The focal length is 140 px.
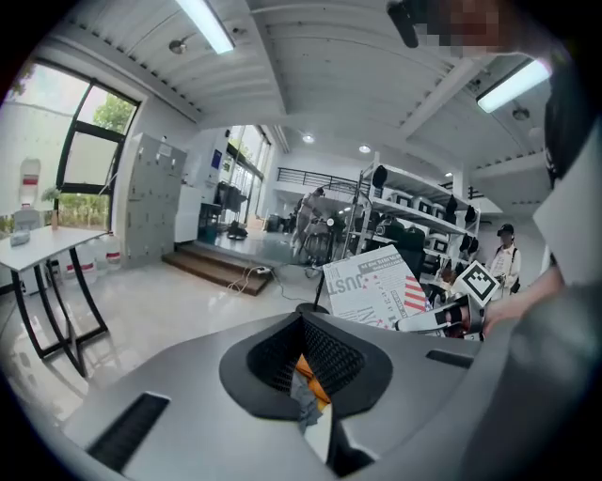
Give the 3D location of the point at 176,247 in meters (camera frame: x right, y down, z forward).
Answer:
(-2.298, 0.106, 2.131)

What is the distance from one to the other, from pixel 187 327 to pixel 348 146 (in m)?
7.980

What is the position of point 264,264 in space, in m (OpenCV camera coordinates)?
(-0.618, 0.390, 2.372)

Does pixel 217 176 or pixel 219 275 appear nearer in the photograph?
pixel 219 275

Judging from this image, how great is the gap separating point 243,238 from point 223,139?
2.851 meters

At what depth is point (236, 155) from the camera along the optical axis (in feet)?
13.715

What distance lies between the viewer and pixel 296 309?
1.613 m

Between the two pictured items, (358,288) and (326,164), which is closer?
(358,288)

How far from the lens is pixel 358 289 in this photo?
0.848ft

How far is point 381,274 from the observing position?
26.3 centimetres

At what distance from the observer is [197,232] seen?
257.9 cm

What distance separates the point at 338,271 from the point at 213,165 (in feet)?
13.754

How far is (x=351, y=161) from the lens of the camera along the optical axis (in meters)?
6.323

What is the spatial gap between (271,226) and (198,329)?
19.524 ft

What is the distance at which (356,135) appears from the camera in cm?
193.0

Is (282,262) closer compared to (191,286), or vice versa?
(191,286)

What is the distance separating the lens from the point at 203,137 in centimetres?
246.5

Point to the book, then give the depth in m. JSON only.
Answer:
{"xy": [372, 287], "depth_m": 0.252}
